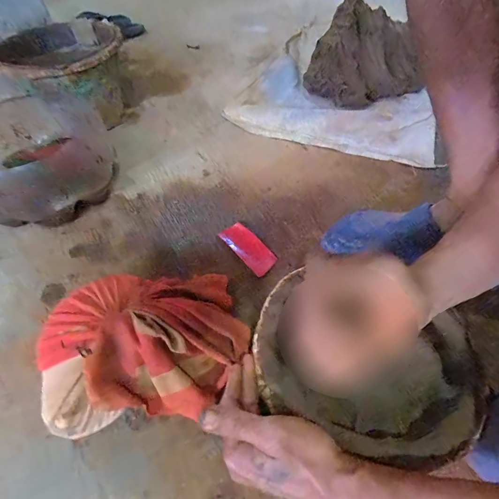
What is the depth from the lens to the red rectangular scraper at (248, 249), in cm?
49.8
